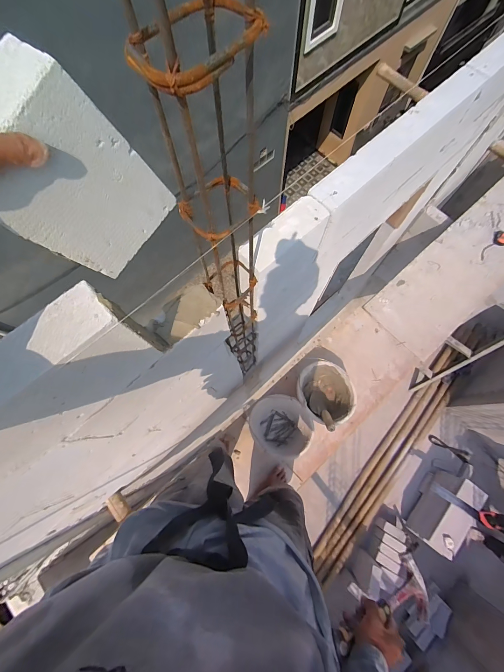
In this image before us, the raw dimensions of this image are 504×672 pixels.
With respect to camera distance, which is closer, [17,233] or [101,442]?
[17,233]

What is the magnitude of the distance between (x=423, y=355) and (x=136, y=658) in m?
1.513

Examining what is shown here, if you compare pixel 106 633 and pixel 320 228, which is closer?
pixel 106 633

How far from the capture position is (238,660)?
20.5cm

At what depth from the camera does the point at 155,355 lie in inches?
20.04

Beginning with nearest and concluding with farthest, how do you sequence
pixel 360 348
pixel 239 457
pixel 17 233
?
pixel 17 233 < pixel 239 457 < pixel 360 348

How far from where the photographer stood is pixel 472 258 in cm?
154.5

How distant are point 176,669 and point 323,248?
789mm

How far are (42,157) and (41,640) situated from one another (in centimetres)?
35.4

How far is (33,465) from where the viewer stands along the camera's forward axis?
0.495 metres

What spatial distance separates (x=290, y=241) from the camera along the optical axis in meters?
0.598

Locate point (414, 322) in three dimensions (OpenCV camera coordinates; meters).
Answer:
(0.806, -0.066, 1.432)

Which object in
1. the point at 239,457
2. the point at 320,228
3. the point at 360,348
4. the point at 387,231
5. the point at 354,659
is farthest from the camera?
the point at 387,231

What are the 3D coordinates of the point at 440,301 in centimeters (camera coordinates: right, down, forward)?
(95.0, -17.5, 145.4)

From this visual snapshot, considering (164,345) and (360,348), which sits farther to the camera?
(360,348)

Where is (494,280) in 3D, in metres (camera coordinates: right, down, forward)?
(1.249, -0.287, 1.482)

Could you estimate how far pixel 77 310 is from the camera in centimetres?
35.2

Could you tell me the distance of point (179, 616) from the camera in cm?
21.5

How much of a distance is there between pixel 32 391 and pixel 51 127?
276 millimetres

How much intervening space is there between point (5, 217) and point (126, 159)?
136mm

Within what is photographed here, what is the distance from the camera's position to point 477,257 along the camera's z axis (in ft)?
5.109

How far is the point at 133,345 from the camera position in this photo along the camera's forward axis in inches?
16.77

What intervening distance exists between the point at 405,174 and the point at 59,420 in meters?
1.058
